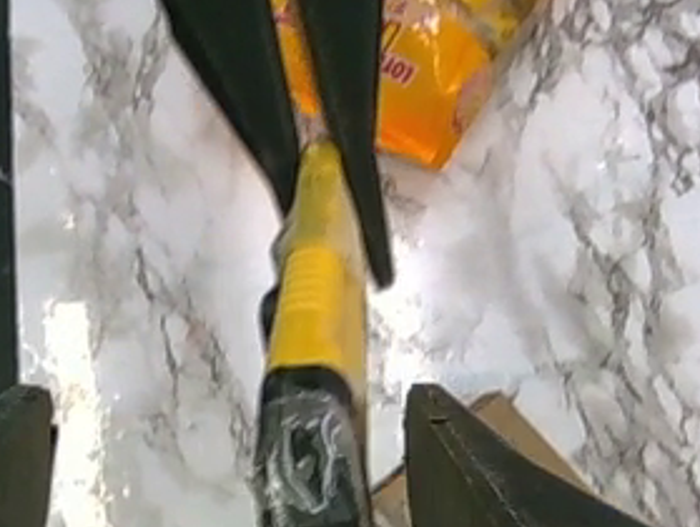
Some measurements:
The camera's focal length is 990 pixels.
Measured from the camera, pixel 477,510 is 0.10 m away.
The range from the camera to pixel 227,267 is 0.51 m.
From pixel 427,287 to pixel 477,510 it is 0.41 m.
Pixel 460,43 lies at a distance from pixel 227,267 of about 0.16 m.
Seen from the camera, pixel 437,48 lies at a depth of 0.48 m.
